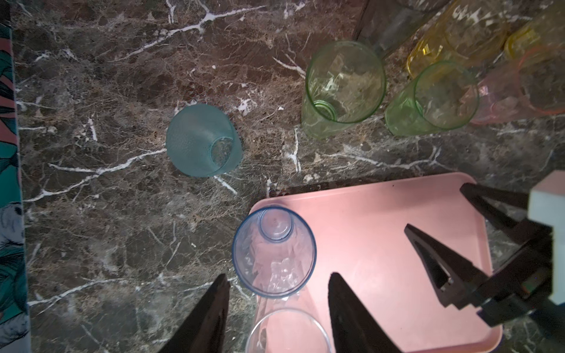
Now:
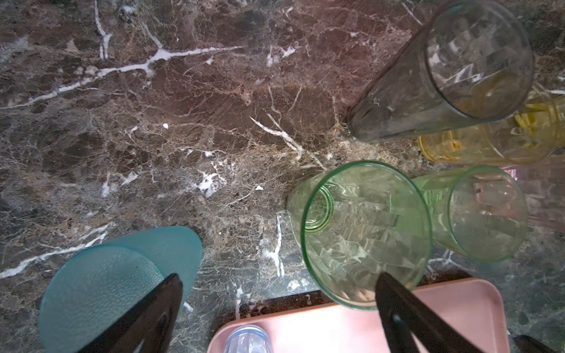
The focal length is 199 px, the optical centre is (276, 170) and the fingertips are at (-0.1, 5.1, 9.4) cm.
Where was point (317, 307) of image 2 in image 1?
[325, 189]
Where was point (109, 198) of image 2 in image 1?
[178, 117]
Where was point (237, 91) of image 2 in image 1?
[263, 38]
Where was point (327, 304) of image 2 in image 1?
[333, 188]
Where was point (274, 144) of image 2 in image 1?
[291, 76]
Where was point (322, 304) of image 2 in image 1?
[329, 188]
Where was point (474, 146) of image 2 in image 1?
[438, 49]
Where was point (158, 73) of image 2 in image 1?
[207, 30]
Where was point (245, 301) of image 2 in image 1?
[273, 188]
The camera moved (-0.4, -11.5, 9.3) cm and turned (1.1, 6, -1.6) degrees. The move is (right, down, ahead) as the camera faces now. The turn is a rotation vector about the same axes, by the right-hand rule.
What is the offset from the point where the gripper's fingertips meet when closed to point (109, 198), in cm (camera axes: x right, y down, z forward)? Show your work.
Same point in image 1: (178, 117)
Lens distortion: small, but non-square pixels can throw off triangulation
Depth by eye ≈ 23.5 cm
Right of the camera ≈ -19.8 cm
Down from the camera ≈ 3.1 cm
Offset = (right, down, depth) - fingertips = (-19.8, 3.1, 23.5) - (-0.1, 5.1, 9.4) = (-19.7, -2.0, 14.1) cm
Between the fingers? no
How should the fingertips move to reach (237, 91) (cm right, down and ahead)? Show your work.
Same point in image 1: (263, 38)
Lens distortion: small, but non-square pixels can throw off triangulation
Depth by eye ≈ 25.7 cm
Right of the camera ≈ -5.0 cm
Down from the camera ≈ -9.6 cm
Offset = (right, down, depth) - fingertips = (-5.0, -9.6, 25.7) - (-0.1, 5.1, 9.4) = (-4.9, -14.7, 16.3) cm
Between the fingers? no
